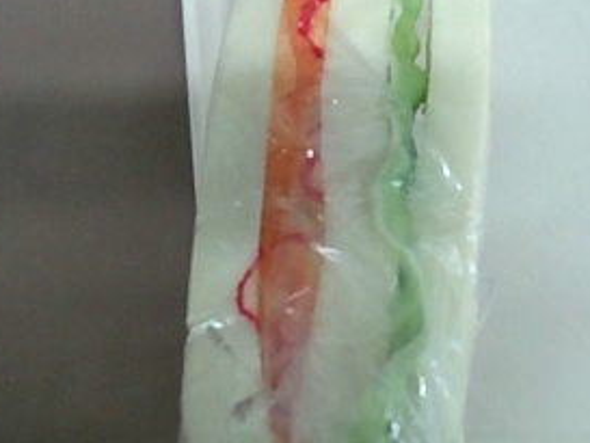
In the actual world, the sandwich near 333,297 is how far from pixel 197,286, in centimeters?
Approximately 1.9 cm.
Where along the depth axis is the sandwich near 333,297, counting from the camera, in centimeters?
Its depth is about 11.2 cm.
How far away from the viewer does pixel 158,428 sit, in centimeters?
Somewhere near 27.5 cm.
how much behind pixel 400,154 is pixel 154,273
[centimeters]
Looks like 14.5 cm.
Who's farther from the camera here, pixel 42,141 or pixel 197,286?
Farther: pixel 42,141
depth from camera for pixel 381,269
[centimeters]
That's 11.3 cm.
